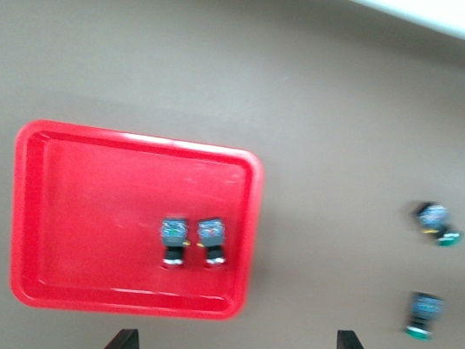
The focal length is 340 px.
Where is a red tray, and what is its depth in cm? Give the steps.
Position in the image: (94, 191)
Opposite edges: (12, 212), (255, 229)
Apparent size = √((255 − 12)² + (229 − 212)²) = 244 px
Actual size ≈ 33.4 cm
Depth = focal length × actual size ÷ apparent size = 340 × 33.4 ÷ 244 = 46.5 cm
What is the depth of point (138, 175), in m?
0.492
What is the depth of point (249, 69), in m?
0.492
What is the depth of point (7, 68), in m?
0.447
